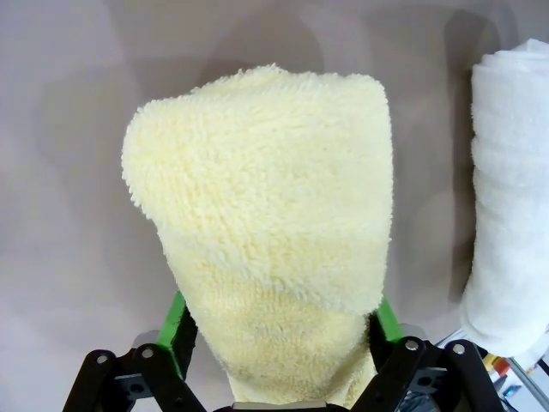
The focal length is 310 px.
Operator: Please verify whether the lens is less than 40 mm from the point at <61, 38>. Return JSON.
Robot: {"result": false}
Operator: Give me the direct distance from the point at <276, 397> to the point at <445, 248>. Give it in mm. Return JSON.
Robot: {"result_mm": 155}
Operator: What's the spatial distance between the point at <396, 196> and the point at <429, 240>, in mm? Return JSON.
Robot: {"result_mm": 48}
